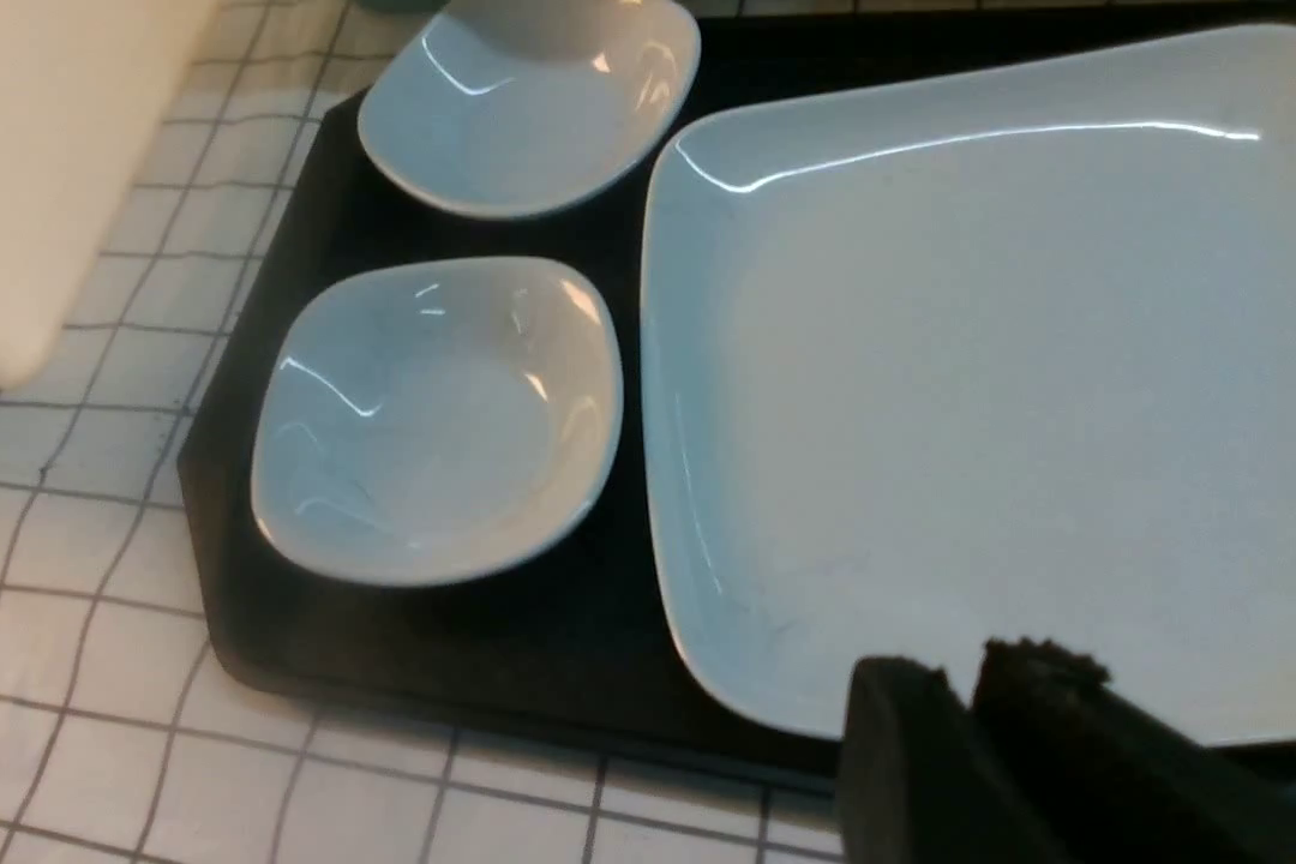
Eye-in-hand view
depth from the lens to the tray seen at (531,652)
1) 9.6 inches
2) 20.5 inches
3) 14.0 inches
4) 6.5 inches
3)
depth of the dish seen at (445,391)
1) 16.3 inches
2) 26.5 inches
1)
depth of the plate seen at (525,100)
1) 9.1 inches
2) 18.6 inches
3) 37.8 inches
2)
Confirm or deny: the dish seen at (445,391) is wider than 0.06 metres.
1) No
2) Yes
2)
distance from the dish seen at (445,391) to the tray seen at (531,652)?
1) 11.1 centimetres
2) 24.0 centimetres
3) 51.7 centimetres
1)
